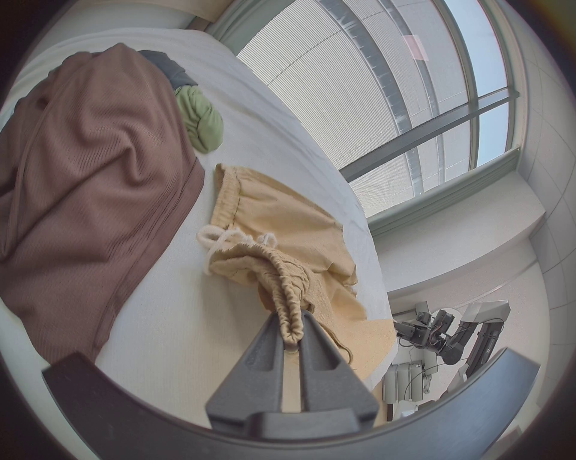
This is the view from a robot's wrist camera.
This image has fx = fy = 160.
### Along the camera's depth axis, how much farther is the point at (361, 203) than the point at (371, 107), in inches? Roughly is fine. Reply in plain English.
Looks like 30 inches.

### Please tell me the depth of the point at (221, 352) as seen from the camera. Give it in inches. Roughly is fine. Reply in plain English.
The point at (221, 352) sits about 5 inches away.

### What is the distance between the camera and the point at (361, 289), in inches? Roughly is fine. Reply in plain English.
21 inches from the camera.

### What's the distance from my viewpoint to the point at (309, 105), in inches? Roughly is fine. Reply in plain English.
Close to 38 inches.

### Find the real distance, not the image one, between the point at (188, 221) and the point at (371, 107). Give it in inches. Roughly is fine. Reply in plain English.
My estimate is 57 inches.

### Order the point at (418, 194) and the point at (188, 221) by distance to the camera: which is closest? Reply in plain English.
It's the point at (188, 221).

